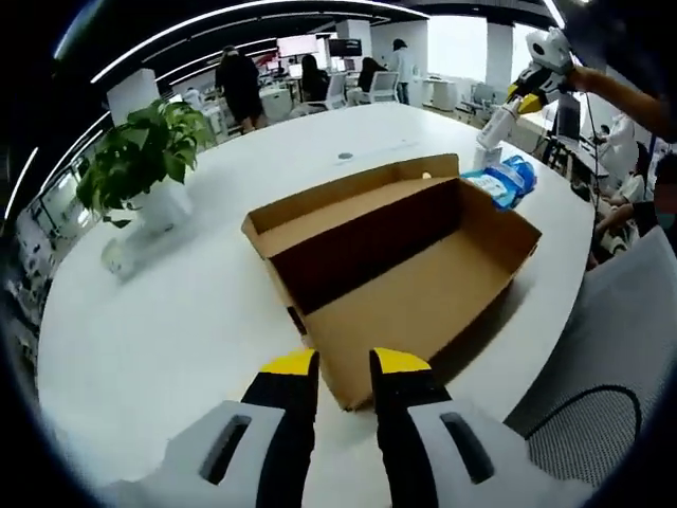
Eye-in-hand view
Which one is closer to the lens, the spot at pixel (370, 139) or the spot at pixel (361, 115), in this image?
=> The spot at pixel (370, 139).
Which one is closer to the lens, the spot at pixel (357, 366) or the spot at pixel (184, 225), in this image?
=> The spot at pixel (357, 366).
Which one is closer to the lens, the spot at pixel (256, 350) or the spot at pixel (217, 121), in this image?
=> The spot at pixel (256, 350).
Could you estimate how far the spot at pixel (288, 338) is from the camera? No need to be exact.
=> ~10 in.
